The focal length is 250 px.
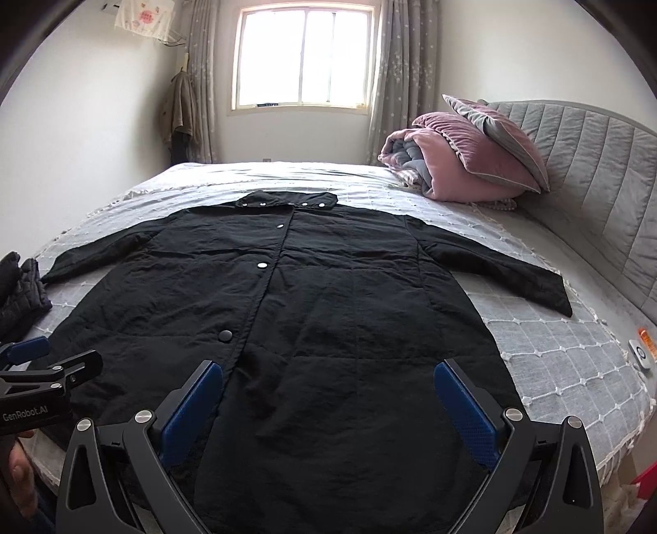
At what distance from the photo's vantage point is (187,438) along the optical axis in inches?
2.74

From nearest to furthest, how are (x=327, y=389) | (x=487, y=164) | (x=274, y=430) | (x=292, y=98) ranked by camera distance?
(x=274, y=430)
(x=327, y=389)
(x=487, y=164)
(x=292, y=98)

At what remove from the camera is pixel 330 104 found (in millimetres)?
2076

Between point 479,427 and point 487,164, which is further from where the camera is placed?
point 487,164

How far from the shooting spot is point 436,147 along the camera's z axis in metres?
0.85

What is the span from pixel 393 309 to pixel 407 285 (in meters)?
0.06

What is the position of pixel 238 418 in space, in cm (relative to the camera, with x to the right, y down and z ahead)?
(-7.2, 10.4, 17.4)

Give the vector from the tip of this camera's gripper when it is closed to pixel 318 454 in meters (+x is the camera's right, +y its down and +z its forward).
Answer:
(-0.009, 0.087, 0.030)

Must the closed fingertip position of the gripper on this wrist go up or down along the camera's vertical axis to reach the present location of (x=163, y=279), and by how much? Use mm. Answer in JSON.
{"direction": "up", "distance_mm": 49}

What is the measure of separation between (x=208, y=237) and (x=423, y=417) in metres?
0.44

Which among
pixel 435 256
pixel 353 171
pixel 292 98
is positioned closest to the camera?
pixel 435 256

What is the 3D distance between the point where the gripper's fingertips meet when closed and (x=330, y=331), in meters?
0.14

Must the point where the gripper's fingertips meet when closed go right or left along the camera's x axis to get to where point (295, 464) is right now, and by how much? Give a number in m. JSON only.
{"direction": "left", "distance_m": 0.025}

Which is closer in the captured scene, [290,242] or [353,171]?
[290,242]

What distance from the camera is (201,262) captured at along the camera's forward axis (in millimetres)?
360

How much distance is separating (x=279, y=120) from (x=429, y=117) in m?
1.70

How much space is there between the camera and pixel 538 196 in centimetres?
78.5

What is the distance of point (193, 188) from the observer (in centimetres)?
88.3

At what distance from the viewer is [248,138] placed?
2.17m

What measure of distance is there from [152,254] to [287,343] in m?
0.32

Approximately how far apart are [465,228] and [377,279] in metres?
0.49

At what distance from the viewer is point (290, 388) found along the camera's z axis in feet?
0.67

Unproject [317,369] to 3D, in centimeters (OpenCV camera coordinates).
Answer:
(-1.1, 7.4, 22.5)

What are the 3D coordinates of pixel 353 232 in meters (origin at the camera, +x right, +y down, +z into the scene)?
(0.047, -0.107, 0.480)

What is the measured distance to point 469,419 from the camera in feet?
0.24

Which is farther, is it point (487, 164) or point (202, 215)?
point (487, 164)

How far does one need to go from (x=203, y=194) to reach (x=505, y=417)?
3.158 feet
